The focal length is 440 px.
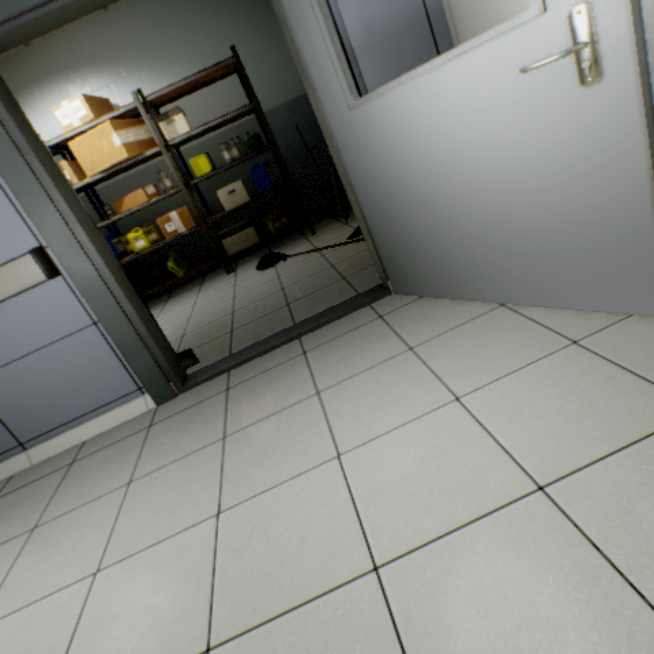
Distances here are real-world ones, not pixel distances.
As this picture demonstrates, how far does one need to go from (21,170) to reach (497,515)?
2625 mm

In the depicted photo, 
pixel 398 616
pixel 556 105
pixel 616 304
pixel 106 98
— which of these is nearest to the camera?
pixel 398 616

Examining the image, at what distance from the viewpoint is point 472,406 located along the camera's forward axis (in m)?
1.60

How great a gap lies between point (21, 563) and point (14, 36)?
246 centimetres

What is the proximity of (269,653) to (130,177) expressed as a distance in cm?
587

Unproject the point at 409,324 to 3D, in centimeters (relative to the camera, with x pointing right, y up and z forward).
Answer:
(44, 1, 236)

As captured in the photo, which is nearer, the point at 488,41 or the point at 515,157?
the point at 488,41

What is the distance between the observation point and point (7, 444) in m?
2.71

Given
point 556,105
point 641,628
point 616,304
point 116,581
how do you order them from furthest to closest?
1. point 616,304
2. point 116,581
3. point 556,105
4. point 641,628

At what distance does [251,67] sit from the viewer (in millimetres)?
5492

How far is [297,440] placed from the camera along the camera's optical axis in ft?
6.08

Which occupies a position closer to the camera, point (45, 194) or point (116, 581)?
point (116, 581)

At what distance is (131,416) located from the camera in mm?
2778

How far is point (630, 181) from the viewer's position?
4.59ft

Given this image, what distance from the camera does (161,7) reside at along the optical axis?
16.8 feet

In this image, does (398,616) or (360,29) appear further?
(360,29)

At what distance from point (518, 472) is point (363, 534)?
1.61ft

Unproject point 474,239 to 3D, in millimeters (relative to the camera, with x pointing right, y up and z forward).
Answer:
(679, 407, 2005)

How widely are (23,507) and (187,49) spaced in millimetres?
5320

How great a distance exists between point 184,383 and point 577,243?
91.0 inches

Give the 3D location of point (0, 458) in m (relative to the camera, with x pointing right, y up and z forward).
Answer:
(-2.05, -0.82, 2.73)

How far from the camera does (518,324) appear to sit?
1942 mm

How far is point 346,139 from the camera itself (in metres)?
2.29
